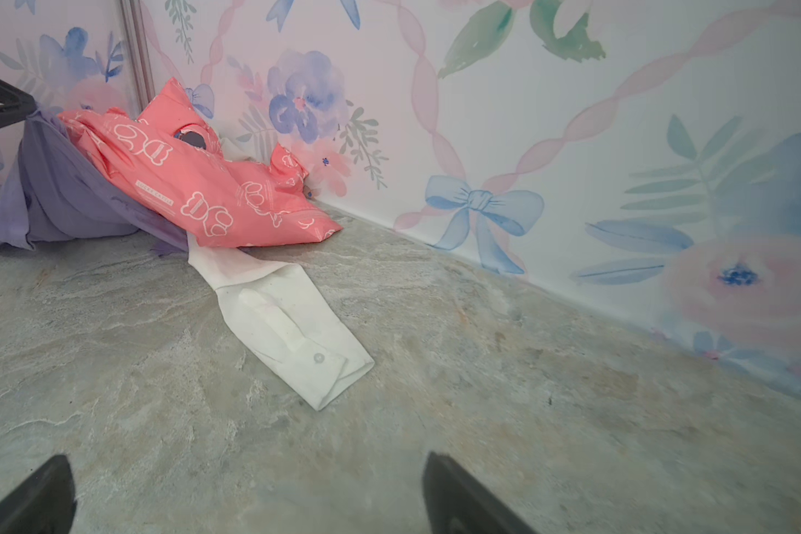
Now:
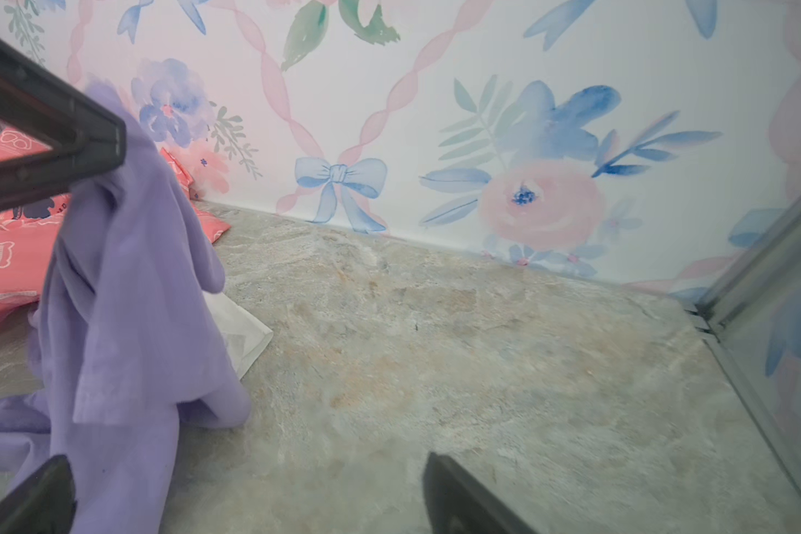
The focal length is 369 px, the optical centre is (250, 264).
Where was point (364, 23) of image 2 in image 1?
[558, 34]
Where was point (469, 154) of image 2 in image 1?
[669, 209]
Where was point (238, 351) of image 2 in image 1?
[334, 371]
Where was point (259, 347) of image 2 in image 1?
[357, 373]
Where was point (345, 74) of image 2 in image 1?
[517, 90]
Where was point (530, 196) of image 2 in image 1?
[748, 277]
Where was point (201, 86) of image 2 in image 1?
[341, 83]
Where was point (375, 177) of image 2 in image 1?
[525, 213]
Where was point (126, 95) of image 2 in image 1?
[261, 82]
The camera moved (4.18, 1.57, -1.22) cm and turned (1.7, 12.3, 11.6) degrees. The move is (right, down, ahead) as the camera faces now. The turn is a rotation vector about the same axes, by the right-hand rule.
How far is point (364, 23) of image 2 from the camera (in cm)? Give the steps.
Same point in image 1: (558, 34)
Lens distortion: small, but non-square pixels can throw off triangulation
Depth ≈ 46.1 cm
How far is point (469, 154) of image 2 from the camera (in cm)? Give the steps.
Same point in image 1: (669, 209)
Lens distortion: small
Without the rotation = (669, 209) rotated by (-1.7, -12.3, -11.6) degrees = (506, 168)
Shift in x = 506 - 469 = 37 px
Pixels from centre = 506 - 250 = 256 px
Depth = (focal length × move right - pixels from centre × move ahead) / shift = (369 × 4.18 - 256 × (-1.22)) / 37 = (1542.42 - (-312.32)) / 37 = 1854.74 / 37 = 50.1 cm
